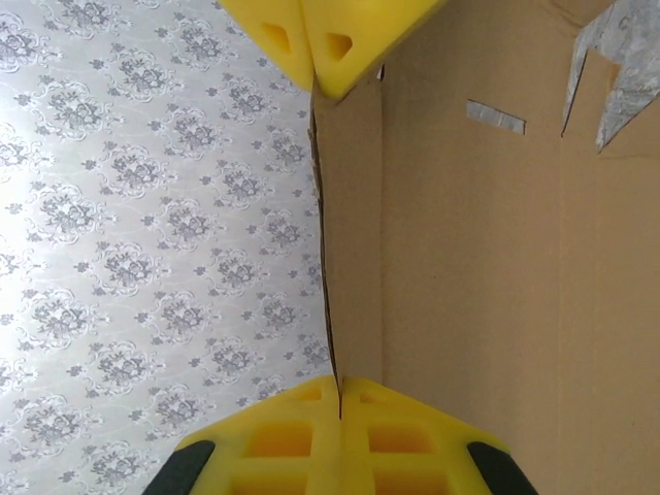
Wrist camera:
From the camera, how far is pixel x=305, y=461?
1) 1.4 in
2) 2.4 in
2)
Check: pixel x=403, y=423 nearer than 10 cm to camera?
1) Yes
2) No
1)
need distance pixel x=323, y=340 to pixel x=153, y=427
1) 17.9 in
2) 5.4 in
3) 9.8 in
3)
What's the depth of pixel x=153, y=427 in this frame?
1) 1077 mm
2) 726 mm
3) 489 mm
3)
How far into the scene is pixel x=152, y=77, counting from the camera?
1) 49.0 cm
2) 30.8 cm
1)
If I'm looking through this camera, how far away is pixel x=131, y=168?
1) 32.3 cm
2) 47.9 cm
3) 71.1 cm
2)
